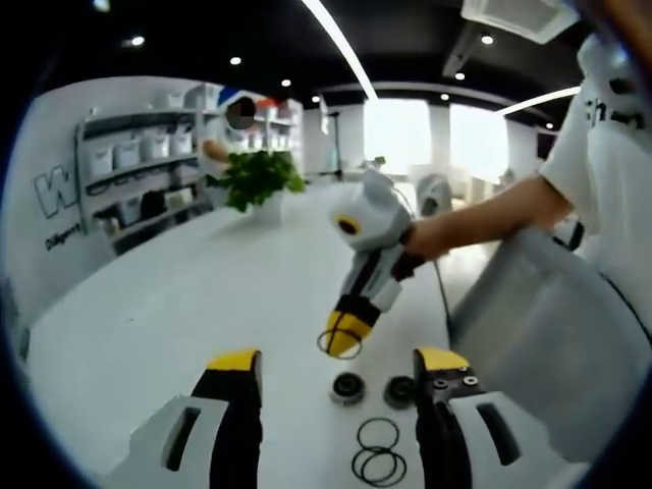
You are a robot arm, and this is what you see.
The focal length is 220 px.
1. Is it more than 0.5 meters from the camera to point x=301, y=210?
Yes.
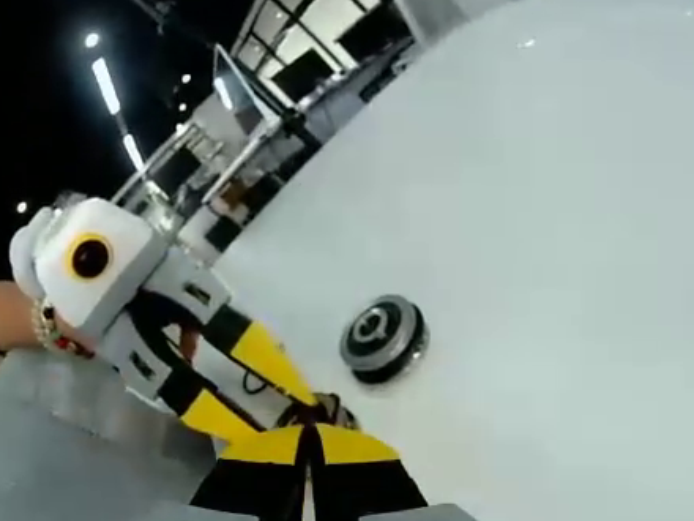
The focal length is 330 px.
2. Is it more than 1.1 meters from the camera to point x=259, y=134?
No.
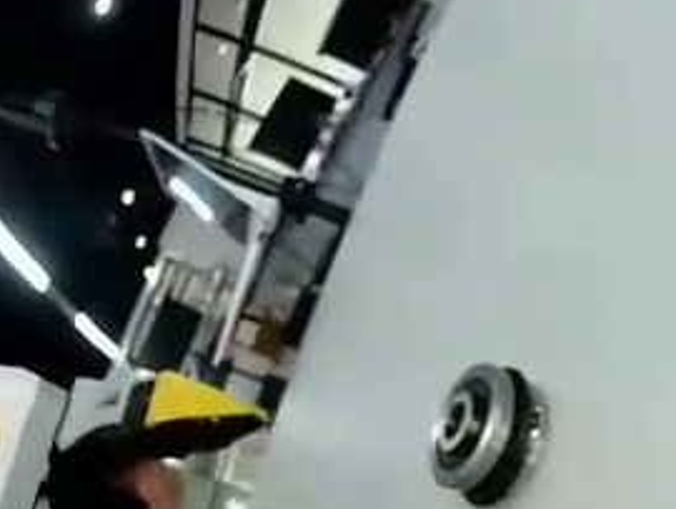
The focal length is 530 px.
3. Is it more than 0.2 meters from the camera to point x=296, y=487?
Yes.
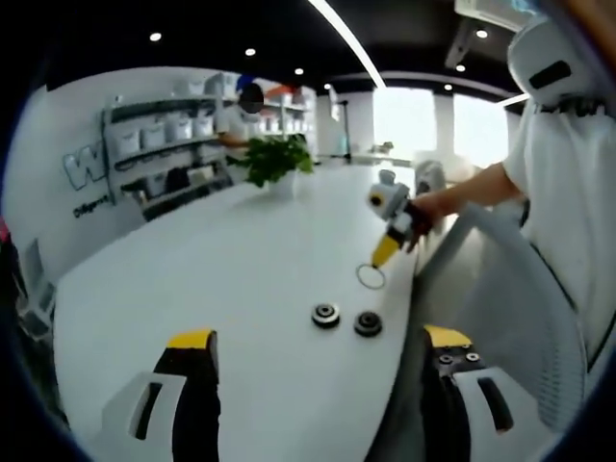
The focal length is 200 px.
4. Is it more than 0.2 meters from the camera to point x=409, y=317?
Yes.
